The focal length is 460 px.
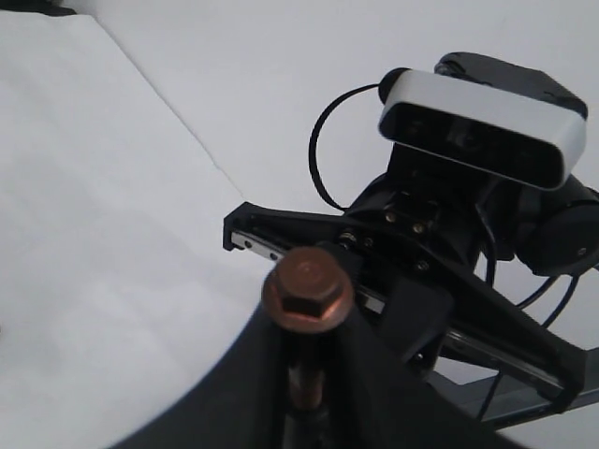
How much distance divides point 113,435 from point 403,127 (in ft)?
1.093

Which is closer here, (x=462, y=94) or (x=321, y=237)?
(x=462, y=94)

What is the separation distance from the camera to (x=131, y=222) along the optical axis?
52.6cm

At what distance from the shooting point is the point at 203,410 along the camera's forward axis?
0.068 meters

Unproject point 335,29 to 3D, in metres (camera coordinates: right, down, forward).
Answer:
(0.050, -0.250, 0.664)

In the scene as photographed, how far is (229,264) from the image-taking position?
62.2 cm

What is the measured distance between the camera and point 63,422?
1.119 feet

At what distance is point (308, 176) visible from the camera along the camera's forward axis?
75.5 cm

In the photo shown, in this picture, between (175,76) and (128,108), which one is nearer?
(128,108)

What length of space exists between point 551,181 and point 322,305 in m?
0.106

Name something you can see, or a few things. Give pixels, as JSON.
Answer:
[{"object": "copper bolt", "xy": [308, 292]}]

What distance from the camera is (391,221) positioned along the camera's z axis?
0.654ft

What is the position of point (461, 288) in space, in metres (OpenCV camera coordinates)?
(0.062, 0.032, 0.177)

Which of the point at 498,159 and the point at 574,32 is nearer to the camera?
the point at 498,159

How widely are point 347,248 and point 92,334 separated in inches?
11.86

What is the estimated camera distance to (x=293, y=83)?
706 millimetres

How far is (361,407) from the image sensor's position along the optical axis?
0.226 ft

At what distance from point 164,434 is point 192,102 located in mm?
739
